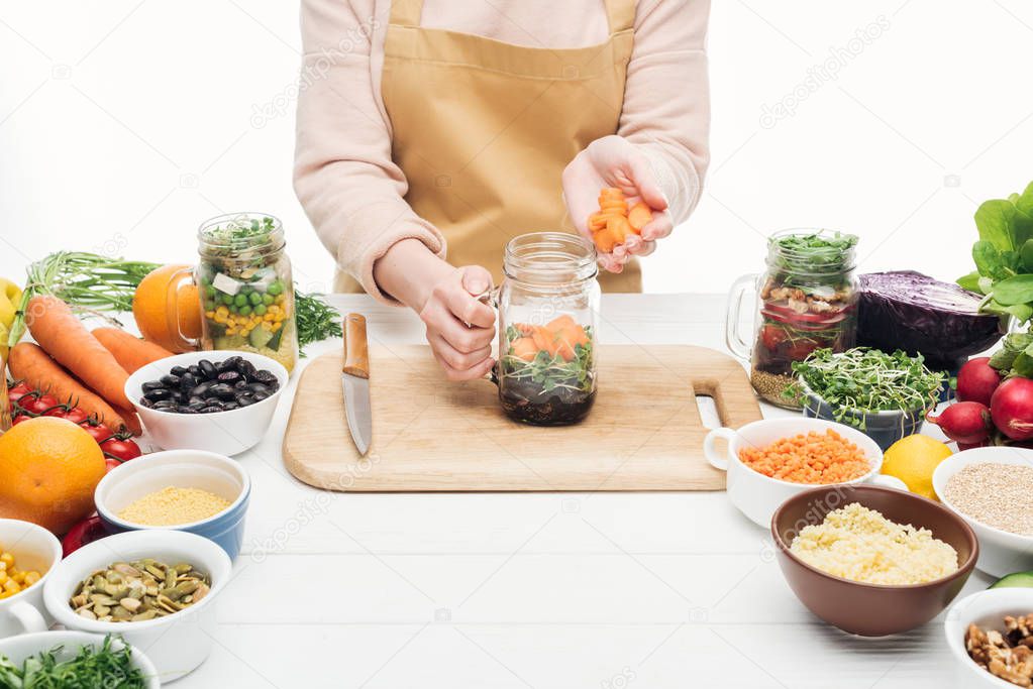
1. Tell me if the glass mason jar with handle located at x=546, y=329 would slide into a 4 centimetres opening without touching the sides.
(1) No (2) Yes
1
2. Let me know the length of the glass mason jar with handle located at x=546, y=329.
(1) 2 centimetres (2) 4 centimetres (3) 7 centimetres (4) 14 centimetres
4
3. Find the true width of the brown bowl of couscous located at x=872, y=557.
(1) 19 centimetres (2) 12 centimetres (3) 32 centimetres (4) 52 centimetres
2
4. If you measured straight from the glass mason jar with handle located at x=546, y=329 to the bowl of red lentil located at x=791, y=460 with a ruler, what would you get?
(1) 41 centimetres (2) 21 centimetres
2
5. What's the bowl of pumpkin seed located at x=144, y=593's width?
(1) 10 centimetres (2) 20 centimetres (3) 5 centimetres (4) 43 centimetres
1
